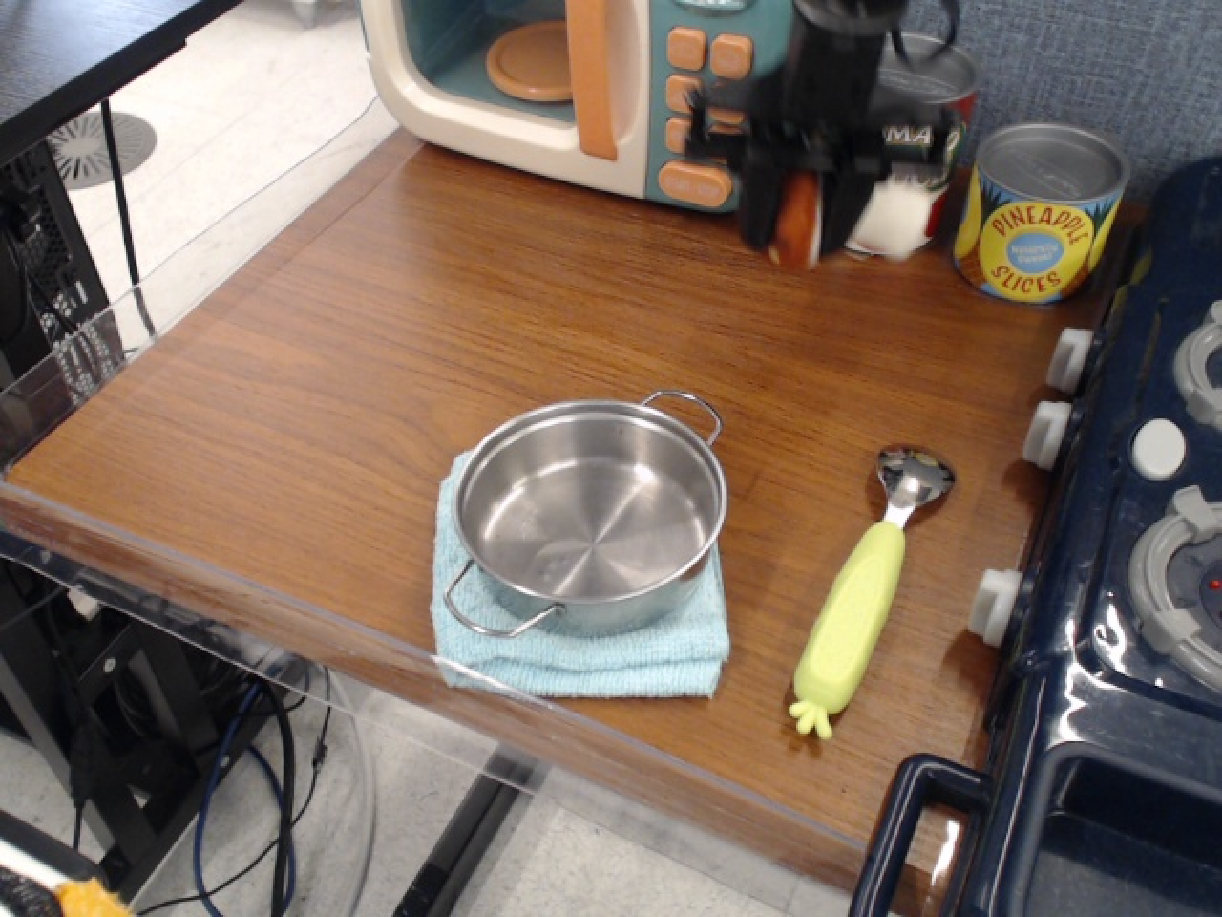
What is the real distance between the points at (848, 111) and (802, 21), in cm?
4.2
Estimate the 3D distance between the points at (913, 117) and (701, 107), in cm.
7.9
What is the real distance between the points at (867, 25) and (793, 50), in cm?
4.4
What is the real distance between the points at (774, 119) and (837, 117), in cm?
2.3
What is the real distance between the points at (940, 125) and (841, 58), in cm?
5.1
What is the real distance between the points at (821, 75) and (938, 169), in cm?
6.7
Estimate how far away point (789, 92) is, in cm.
42.4
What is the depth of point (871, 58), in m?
0.41
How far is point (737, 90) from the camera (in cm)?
43.6
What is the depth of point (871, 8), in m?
0.39
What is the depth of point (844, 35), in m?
0.39
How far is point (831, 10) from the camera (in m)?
0.39
